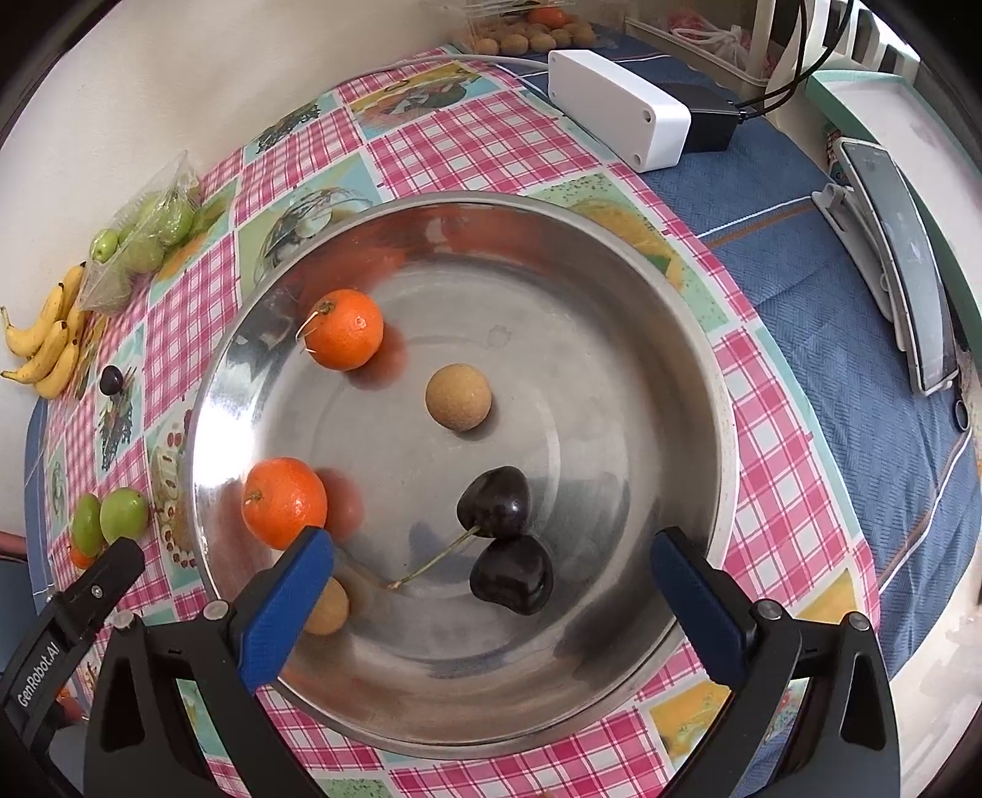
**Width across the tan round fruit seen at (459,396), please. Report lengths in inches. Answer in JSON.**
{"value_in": 1.0}

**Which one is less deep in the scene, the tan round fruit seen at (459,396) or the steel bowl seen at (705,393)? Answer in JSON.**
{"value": "steel bowl"}

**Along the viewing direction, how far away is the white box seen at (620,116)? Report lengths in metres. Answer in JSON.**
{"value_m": 0.158}

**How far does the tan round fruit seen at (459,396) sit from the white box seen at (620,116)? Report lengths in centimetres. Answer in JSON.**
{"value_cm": 19.3}

